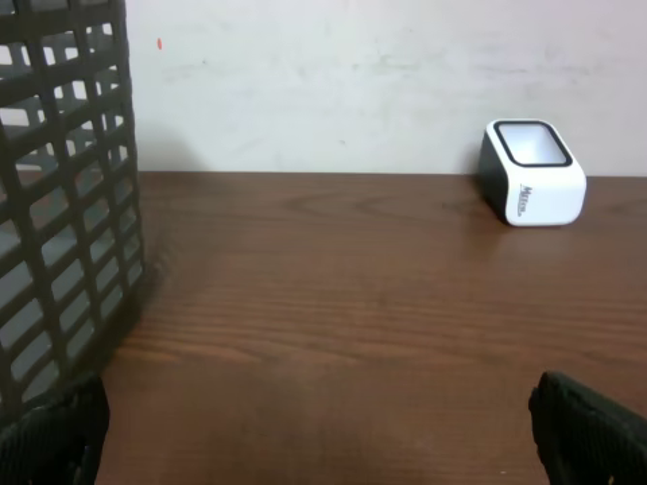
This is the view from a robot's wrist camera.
Q: Looking at this photo, what's the depth of the spot at pixel 499,27?
A: 20.7 inches
Q: Looking at this photo, what's the depth of the spot at pixel 471,458?
A: 10.4 inches
Q: Looking at this photo, what's the depth of the spot at pixel 460,54?
A: 21.4 inches
Q: Looking at this photo, what's the depth of the spot at pixel 93,253?
A: 11.0 inches
Q: Looking at this photo, what's the depth of the spot at pixel 204,330?
A: 14.0 inches
Q: Looking at this photo, what's the depth of the spot at pixel 231,377?
A: 12.4 inches
